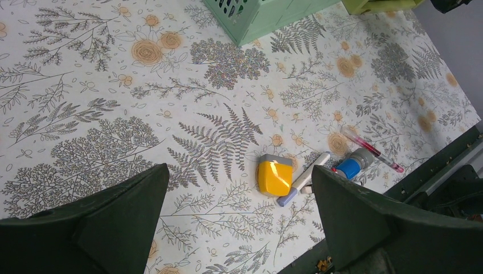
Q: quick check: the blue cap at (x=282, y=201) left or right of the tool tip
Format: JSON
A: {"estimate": "right"}
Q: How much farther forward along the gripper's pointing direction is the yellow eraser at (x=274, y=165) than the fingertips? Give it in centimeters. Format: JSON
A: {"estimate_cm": 10.2}
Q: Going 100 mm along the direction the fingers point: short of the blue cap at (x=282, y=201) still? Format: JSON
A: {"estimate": false}
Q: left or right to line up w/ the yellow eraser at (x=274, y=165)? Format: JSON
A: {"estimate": "right"}
